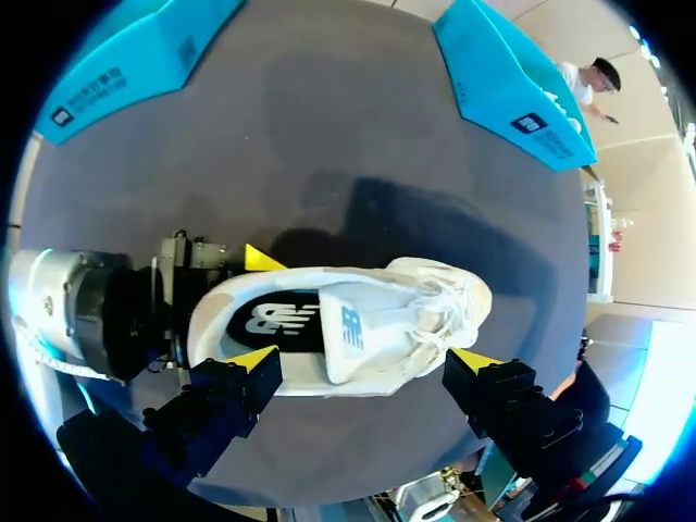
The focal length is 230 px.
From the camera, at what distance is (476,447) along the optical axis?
1.083ft

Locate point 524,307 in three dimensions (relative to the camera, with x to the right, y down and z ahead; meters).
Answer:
(0.297, 0.073, 0.341)

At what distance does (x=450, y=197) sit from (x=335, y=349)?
0.772 ft

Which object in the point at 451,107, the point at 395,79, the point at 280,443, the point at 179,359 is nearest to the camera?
the point at 179,359

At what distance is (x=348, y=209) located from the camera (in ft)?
0.756

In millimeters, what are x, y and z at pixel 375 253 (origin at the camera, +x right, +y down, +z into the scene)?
(13, -14, 241)

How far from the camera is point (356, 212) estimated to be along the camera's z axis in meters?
0.233

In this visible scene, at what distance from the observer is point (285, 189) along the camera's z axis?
209mm

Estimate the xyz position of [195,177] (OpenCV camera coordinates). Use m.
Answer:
(-0.173, -0.092, 0.176)

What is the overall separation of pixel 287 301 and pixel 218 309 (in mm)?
69

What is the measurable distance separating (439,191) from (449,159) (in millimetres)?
57

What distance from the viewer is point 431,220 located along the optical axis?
0.864 ft

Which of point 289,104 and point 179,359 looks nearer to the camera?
point 179,359

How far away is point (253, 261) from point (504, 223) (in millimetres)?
349

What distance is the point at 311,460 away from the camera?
0.220 m

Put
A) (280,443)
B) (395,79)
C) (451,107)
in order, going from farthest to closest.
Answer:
1. (451,107)
2. (395,79)
3. (280,443)

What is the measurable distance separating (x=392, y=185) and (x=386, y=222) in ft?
0.145

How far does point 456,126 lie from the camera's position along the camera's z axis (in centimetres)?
27.7

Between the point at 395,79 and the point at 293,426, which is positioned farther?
the point at 395,79

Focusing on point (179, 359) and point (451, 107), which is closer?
point (179, 359)

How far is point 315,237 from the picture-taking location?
0.221 metres

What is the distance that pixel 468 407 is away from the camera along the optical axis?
79 mm

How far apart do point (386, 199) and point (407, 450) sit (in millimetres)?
364
